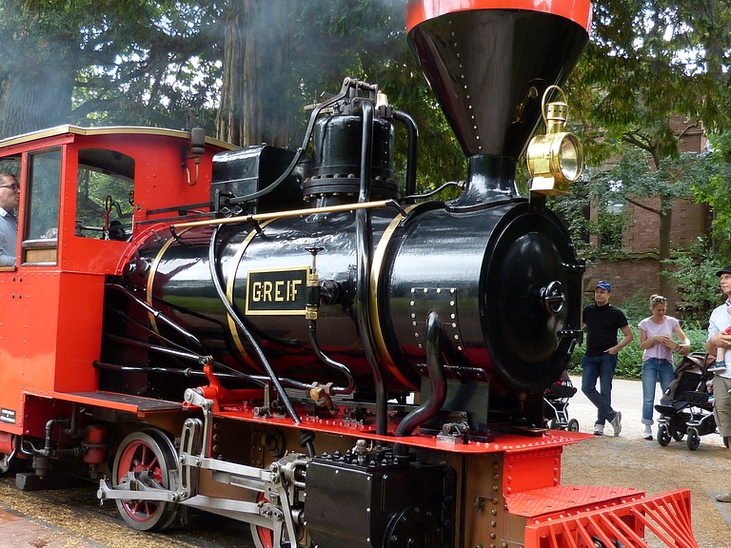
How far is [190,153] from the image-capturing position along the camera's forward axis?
628 centimetres

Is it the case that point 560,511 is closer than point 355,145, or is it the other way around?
point 560,511

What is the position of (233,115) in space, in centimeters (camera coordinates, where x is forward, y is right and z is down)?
(781, -123, -147)

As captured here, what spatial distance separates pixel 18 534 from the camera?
16.6 ft

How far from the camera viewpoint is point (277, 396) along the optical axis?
4.78 m

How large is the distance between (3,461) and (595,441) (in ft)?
22.1

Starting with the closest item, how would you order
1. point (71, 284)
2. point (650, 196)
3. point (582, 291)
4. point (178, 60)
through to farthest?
point (582, 291) → point (71, 284) → point (178, 60) → point (650, 196)

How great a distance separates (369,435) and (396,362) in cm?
39

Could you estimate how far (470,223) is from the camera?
156 inches

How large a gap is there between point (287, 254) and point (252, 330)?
0.53 meters

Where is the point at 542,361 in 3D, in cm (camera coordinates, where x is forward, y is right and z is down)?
(410, 86, 43)

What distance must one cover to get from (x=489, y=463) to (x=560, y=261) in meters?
1.08

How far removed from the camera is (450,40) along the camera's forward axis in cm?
404

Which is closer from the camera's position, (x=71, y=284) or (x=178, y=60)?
(x=71, y=284)

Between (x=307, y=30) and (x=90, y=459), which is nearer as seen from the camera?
(x=90, y=459)

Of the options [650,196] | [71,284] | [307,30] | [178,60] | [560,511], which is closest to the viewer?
[560,511]

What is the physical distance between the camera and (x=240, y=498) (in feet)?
16.2

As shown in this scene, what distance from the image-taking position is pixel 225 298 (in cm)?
490

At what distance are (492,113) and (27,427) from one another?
12.5 ft

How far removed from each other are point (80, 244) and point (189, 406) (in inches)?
61.0

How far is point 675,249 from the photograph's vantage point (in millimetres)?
22555

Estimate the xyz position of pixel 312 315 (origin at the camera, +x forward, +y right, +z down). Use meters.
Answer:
(4.40, -0.28, 0.22)

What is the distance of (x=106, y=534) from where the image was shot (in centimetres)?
540
